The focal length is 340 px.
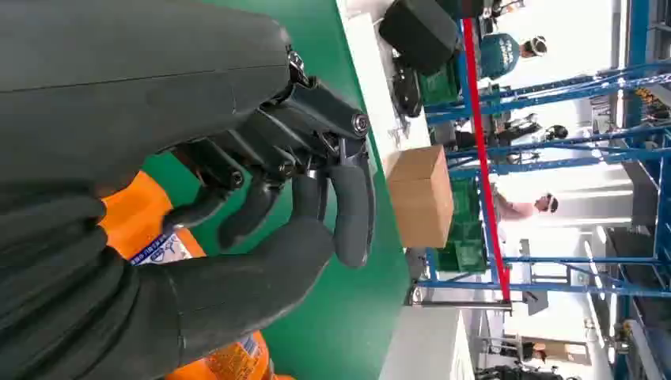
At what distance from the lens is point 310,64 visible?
62.4 centimetres

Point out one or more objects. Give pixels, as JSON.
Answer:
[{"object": "orange bottle", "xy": [135, 218]}]
